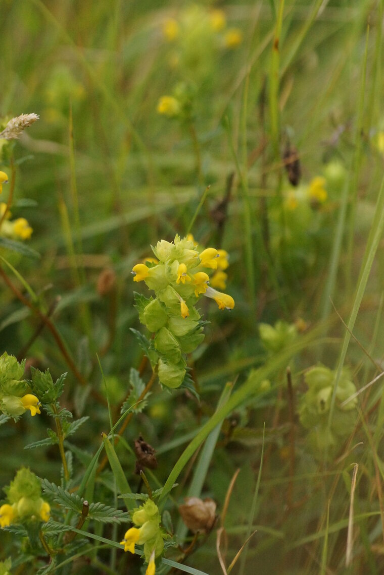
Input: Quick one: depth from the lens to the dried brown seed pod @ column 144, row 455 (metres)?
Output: approximately 0.317m
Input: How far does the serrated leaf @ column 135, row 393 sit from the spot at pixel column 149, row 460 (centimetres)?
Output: approximately 2.6cm
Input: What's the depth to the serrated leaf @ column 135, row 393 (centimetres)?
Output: approximately 32.4cm
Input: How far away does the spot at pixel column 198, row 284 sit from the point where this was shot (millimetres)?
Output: approximately 300mm
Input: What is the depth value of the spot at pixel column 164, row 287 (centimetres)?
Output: approximately 30.2cm
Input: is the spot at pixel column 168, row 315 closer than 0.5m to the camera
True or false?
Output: true
